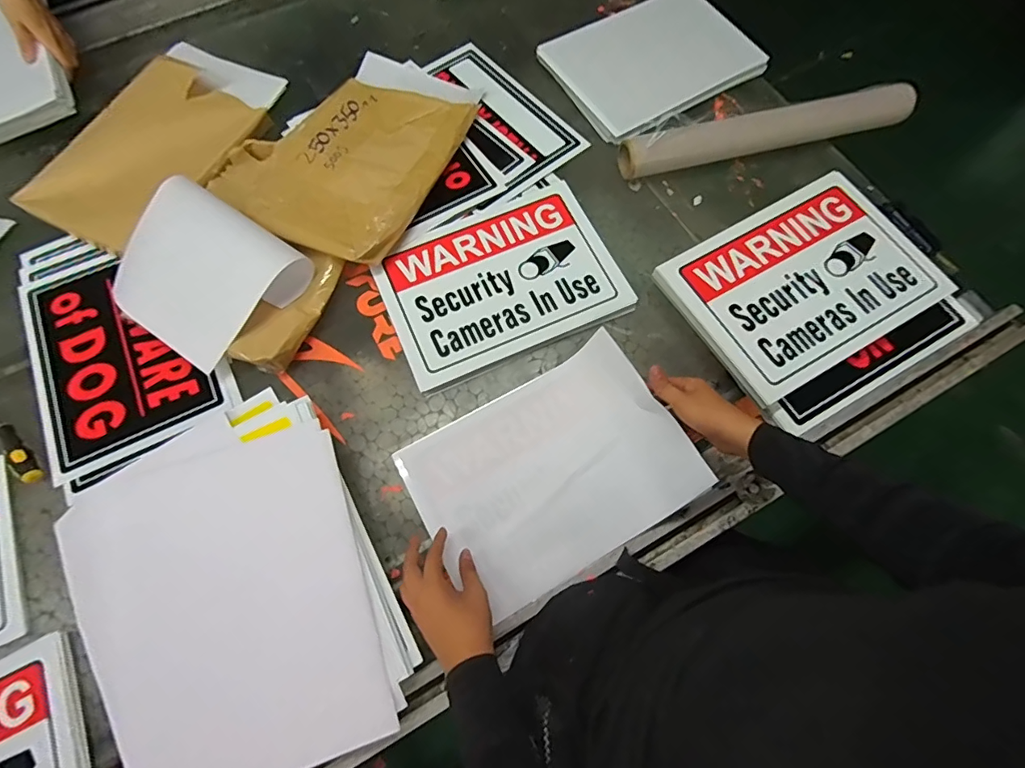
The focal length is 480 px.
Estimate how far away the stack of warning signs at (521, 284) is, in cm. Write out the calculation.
Edge pixels: (394, 329), (604, 243)
Real span ≈ 35.8 cm
Apparent span = √((604 − 394)² + (329 − 243)²) = 227 px
Depth = focal length × real span / apparent span = 480 × 35.8 / 227 = 75.7 cm
